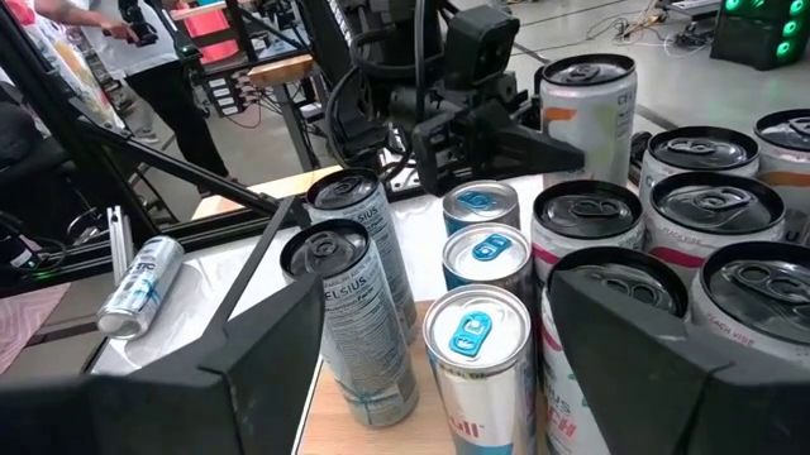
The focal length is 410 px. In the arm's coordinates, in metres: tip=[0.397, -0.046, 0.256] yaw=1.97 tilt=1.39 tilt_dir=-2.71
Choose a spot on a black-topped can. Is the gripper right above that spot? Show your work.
Black-topped can: pixel (715, 210)
Going straight down, the gripper lands at: (472, 431)
Gap right in the picture ~ 0.134 m
Gap up in the picture ~ 0.091 m
Picture right, in the arm's axes = (cos(yaw), sin(yaw)) = (cos(1.97), sin(1.97)) = (-0.389, 0.921)
Picture up, in the arm's axes = (-sin(yaw), cos(yaw)) = (-0.921, -0.389)
Move = gap right * picture right + gap up * picture up = 0.134 * (-0.389, 0.921) + 0.091 * (-0.921, -0.389) = (-0.136, 0.088) m
New position = tip + move = (0.397, -0.046) + (-0.136, 0.088) = (0.261, 0.042) m
Distance to move = sqrt((-0.136)**2 + 0.088**2) = 0.162 m
Lined up (within 0.02 m)? 0.162 >= 0.02, so no
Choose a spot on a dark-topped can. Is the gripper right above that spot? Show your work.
Dark-topped can: pixel (586, 215)
Going straight down, the gripper lands at: (472, 431)
Gap right in the picture ~ 0.079 m
Gap up in the picture ~ 0.109 m
Picture right, in the arm's axes = (cos(yaw), sin(yaw)) = (cos(1.97), sin(1.97)) = (-0.389, 0.921)
Picture up, in the arm's axes = (-sin(yaw), cos(yaw)) = (-0.921, -0.389)
Move = gap right * picture right + gap up * picture up = 0.079 * (-0.389, 0.921) + 0.109 * (-0.921, -0.389) = (-0.131, 0.030) m
New position = tip + move = (0.397, -0.046) + (-0.131, 0.030) = (0.266, -0.016) m
Distance to move = sqrt((-0.131)**2 + 0.030**2) = 0.134 m
Lined up (within 0.02 m)? 0.134 >= 0.02, so no
